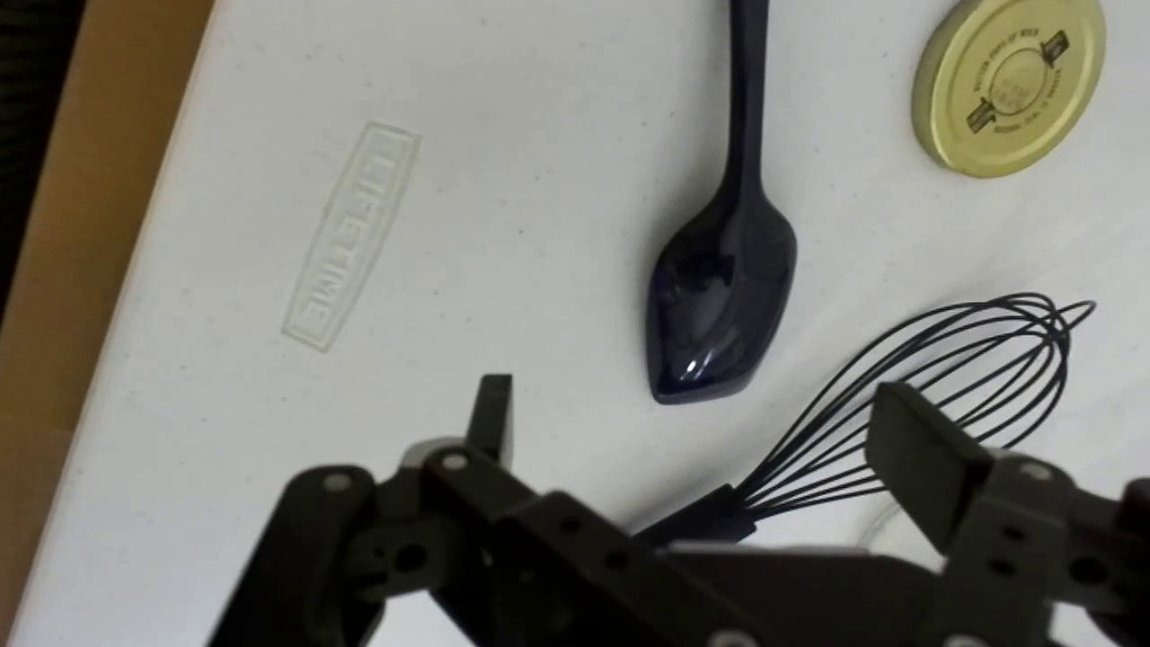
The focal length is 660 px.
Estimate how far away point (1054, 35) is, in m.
0.222
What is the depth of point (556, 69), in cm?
19.9
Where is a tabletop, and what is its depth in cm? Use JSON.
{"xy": [539, 180], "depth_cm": 21.1}
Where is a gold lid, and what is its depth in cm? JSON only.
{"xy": [1011, 86], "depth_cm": 22.6}
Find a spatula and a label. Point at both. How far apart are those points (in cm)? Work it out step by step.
Spatula: at (722, 296), depth ≈ 22.5 cm
Label: at (352, 238), depth ≈ 20.5 cm
Offset in the image plane ≈ 12.1 cm
Depth offset = 22.5 − 20.5 = 2.0 cm
Straight-line distance = √(offset in the image plane² + depth offset²) = √(12.1² + 2.0²) = 12.3 cm
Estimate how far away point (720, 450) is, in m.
0.277
